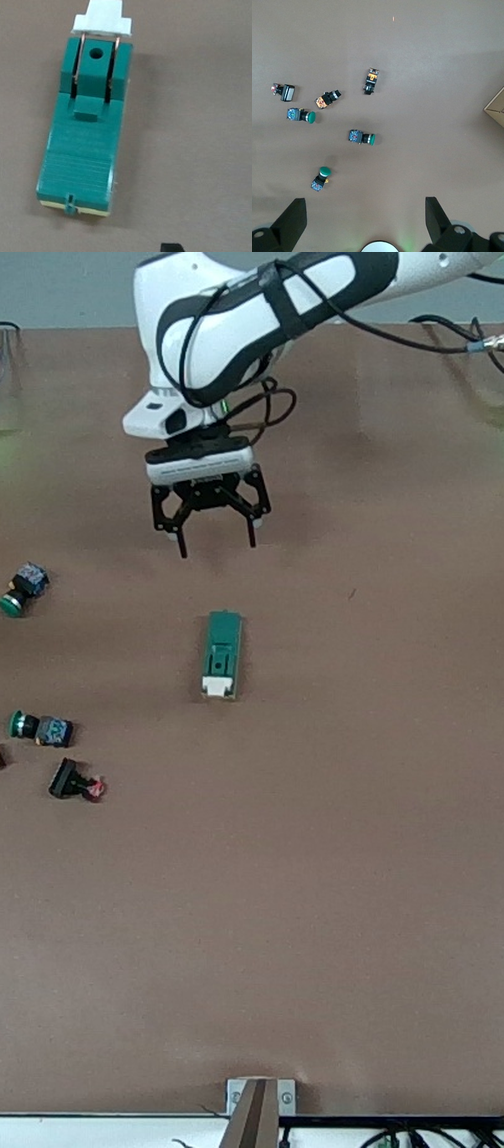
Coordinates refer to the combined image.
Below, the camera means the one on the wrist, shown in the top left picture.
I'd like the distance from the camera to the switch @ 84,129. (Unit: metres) roughly 0.253 m
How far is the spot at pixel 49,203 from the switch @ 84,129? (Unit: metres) roughly 0.051 m
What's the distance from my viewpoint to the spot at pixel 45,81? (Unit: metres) roughly 0.303 m
